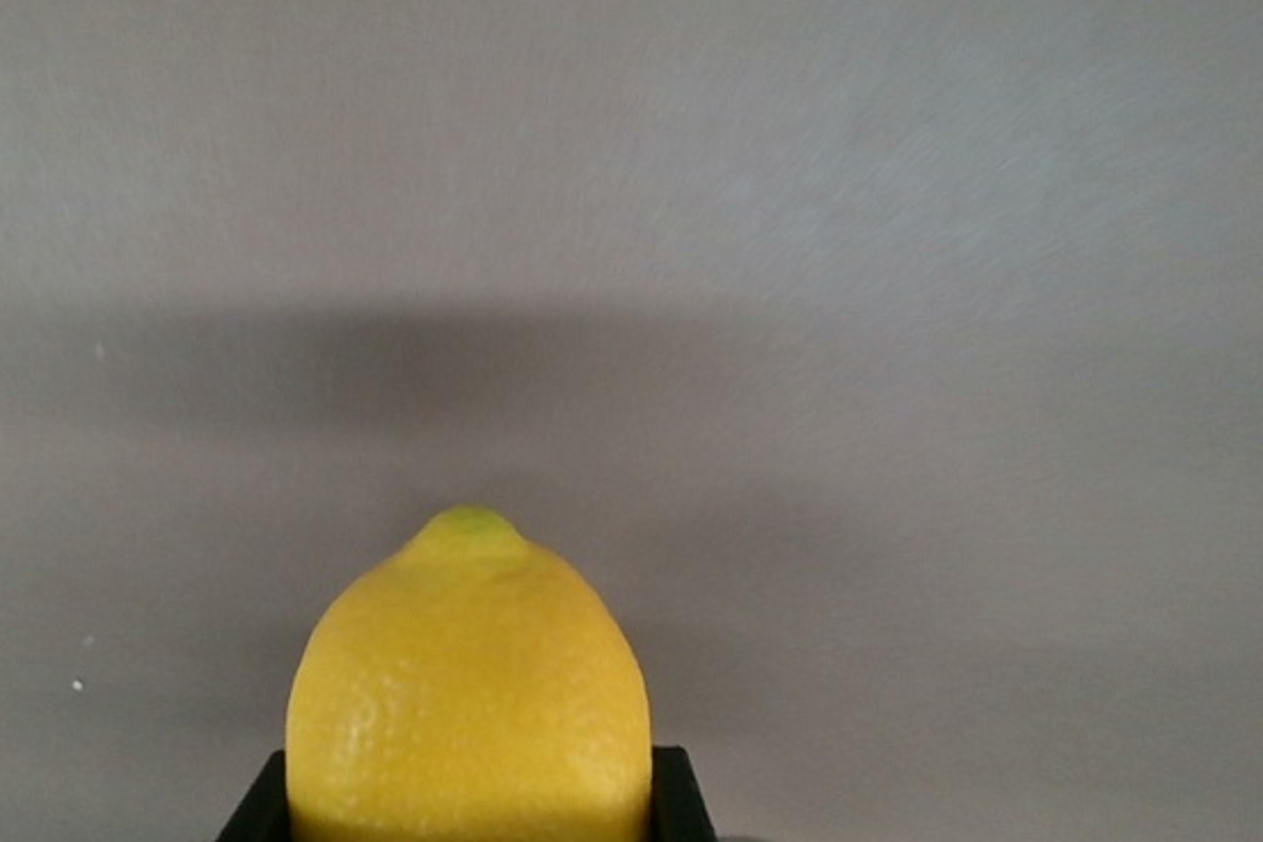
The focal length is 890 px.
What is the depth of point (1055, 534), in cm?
21.4
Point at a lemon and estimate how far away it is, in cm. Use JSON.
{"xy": [472, 737], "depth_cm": 13.5}
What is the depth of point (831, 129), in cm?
20.1
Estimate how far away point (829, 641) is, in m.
0.227
